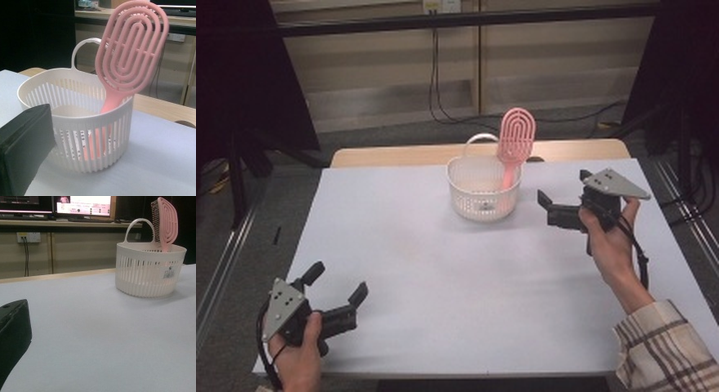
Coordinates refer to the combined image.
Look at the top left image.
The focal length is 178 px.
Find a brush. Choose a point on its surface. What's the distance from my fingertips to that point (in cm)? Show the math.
Where the fingertips would meet: at (136, 111), depth ≈ 11.2 cm
Brush: at (133, 53), depth ≈ 21.0 cm
Ahead = object depth - fingertip depth = 21.0 - 11.2 = 9.8 cm
Right of the fingertips ≈ 0.5 cm
Down from the fingertips ≈ -6.2 cm
Straight-line distance = √(ahead² + right² + down²) = √(9.8² + 0.5² + (-6.2)²) = 11.6 cm
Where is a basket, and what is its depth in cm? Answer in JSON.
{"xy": [71, 135], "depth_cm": 19.5}
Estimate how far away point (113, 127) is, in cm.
21.0
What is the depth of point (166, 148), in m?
0.277
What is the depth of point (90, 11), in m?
1.532
